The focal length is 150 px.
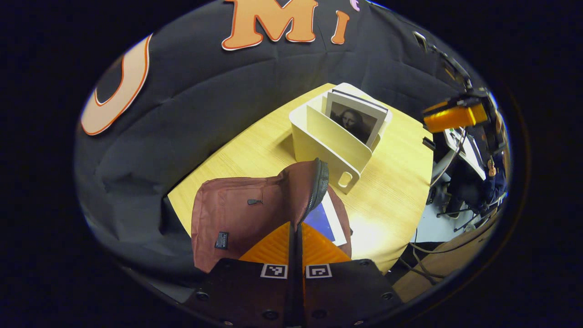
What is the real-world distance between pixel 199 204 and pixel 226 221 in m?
0.09

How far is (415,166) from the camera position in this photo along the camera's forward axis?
0.45 m

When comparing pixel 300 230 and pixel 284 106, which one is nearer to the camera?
pixel 300 230

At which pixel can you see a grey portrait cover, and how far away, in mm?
(353, 120), 344 mm

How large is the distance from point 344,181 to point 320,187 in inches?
12.15

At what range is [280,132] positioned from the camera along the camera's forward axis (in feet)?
1.85

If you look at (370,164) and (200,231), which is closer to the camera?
(200,231)

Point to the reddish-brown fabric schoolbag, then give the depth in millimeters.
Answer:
(237, 214), 298 millimeters

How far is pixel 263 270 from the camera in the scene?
62 mm

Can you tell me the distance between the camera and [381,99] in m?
1.00

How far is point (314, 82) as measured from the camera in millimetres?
687

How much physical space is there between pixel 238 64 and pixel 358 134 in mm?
409

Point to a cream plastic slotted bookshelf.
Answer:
[327, 140]

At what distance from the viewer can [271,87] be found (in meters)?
0.48

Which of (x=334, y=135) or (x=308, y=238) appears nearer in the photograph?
(x=308, y=238)

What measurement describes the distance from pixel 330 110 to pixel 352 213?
0.34m

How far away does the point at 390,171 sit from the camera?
44.0 cm

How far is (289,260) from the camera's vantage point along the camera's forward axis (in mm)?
78

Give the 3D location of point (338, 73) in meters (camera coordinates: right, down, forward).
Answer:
(0.335, -0.757, 0.791)

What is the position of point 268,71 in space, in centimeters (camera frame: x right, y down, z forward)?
(-7.7, -37.2, 39.6)

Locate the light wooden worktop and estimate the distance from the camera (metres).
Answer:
(391, 196), 0.390 metres
